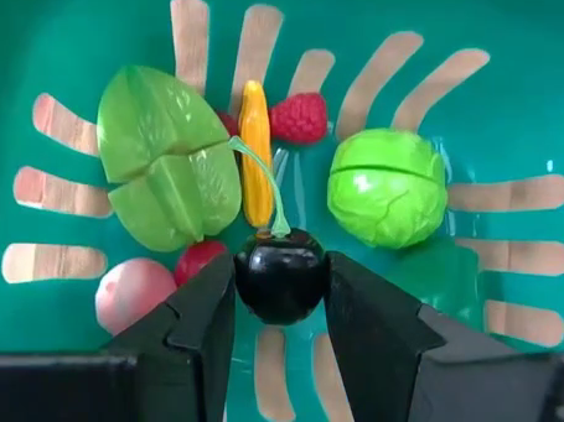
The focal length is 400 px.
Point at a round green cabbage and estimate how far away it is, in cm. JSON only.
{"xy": [387, 188], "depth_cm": 15.6}
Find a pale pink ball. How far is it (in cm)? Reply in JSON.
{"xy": [135, 293], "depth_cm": 15.2}
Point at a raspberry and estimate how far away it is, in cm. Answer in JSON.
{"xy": [298, 116], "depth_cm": 17.5}
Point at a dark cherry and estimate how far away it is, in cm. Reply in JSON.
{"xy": [282, 277], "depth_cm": 9.8}
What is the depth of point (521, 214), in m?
0.172
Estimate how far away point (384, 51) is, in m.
0.153
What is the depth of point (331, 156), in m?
0.190
